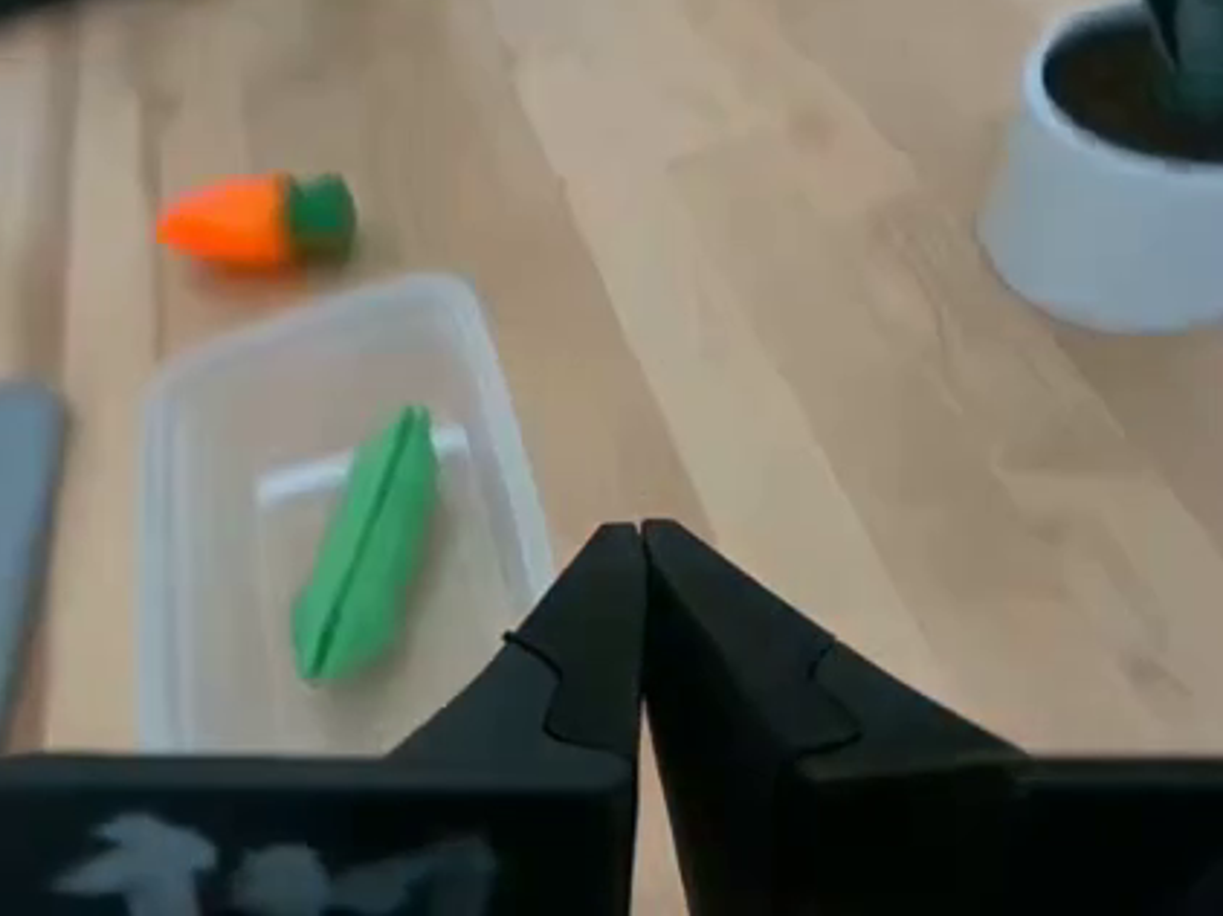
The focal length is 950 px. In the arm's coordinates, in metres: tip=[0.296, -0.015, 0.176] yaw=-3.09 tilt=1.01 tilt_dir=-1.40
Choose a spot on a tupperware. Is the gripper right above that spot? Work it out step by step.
Tupperware: pixel (241, 613)
Where the gripper would land: (712, 856)
Offset right in the image ≈ -0.147 m
Offset up in the image ≈ 0.078 m
Image right, in the arm's axes = (cos(yaw), sin(yaw)) = (cos(-3.09), sin(-3.09)) = (-0.999, -0.052)
Image up, in the arm's axes = (-sin(yaw), cos(yaw)) = (0.052, -0.999)
Move = offset right × image right + offset up × image up = -0.147 × (-0.999, -0.052) + 0.078 × (0.052, -0.999) = (0.151, -0.070) m
Target = tip + move = (0.296, -0.015) + (0.151, -0.070) = (0.447, -0.085) m
Length of the move = √(0.151² + (-0.070)²) = 0.166 m
Lined up (within 0.02 m)? 0.166 ≥ 0.02, so no
